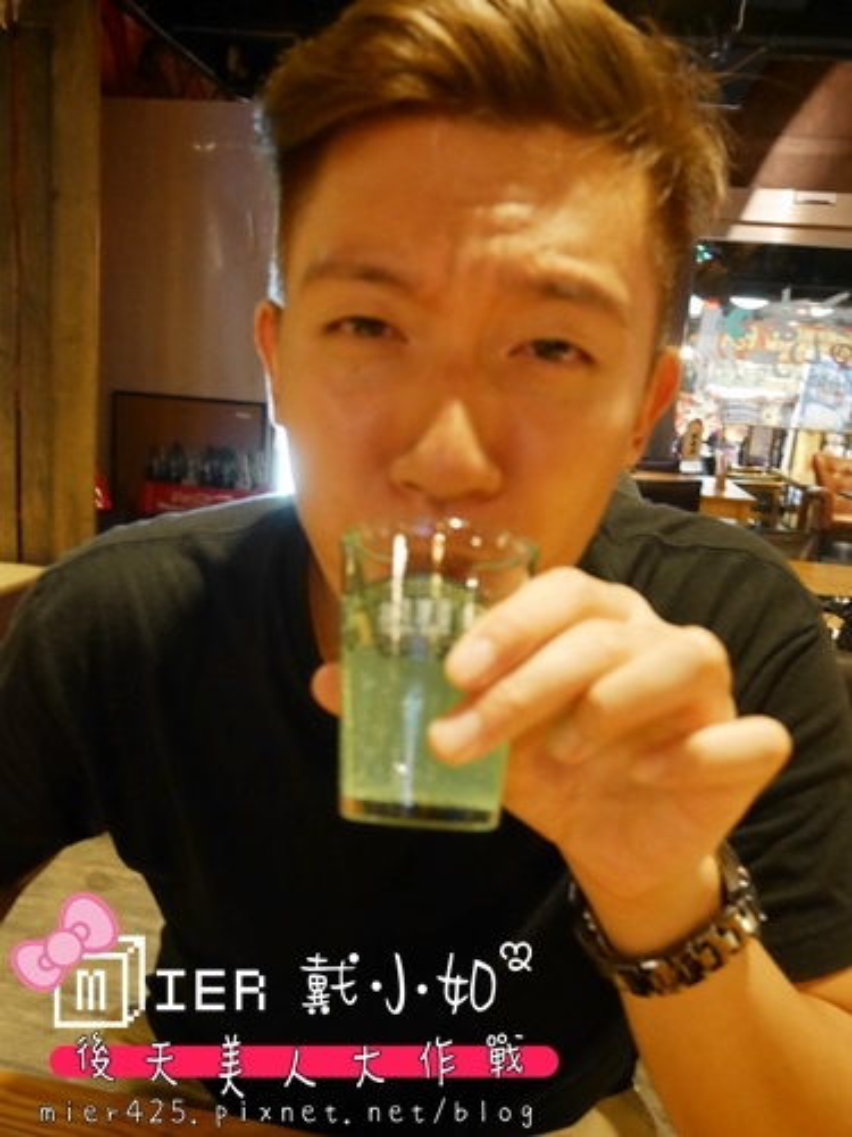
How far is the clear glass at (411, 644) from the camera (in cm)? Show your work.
Opposite edges: (443, 520), (423, 830)
Actual size ≈ 9.9 cm
Size in the image = √((443 − 423)² + (830 − 520)²) = 311 px
Focal length ≈ 980 px
Distance = focal length × actual size ÷ size in the image = 980 × 9.9 ÷ 311 = 31.2 cm
